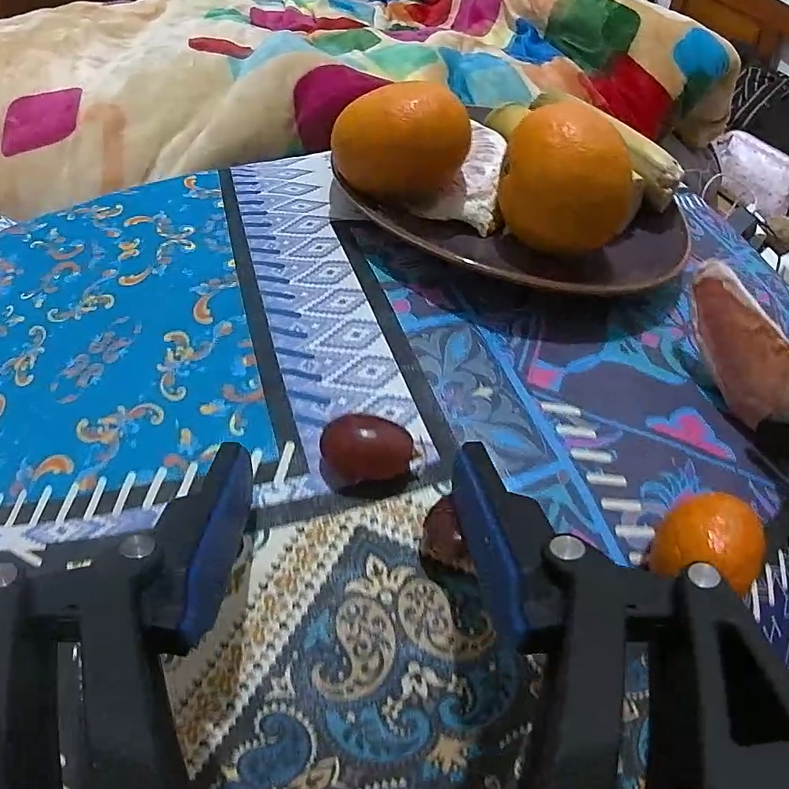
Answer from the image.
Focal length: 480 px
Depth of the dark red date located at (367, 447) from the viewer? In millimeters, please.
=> Depth: 129 millimeters.
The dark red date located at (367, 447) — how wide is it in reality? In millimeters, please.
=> I'd put it at 19 millimeters.
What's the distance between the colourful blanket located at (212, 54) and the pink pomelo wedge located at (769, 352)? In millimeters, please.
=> They're about 560 millimeters apart.
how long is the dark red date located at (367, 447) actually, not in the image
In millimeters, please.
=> 26 millimeters.
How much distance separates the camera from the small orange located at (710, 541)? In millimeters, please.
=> 91 millimeters or so.
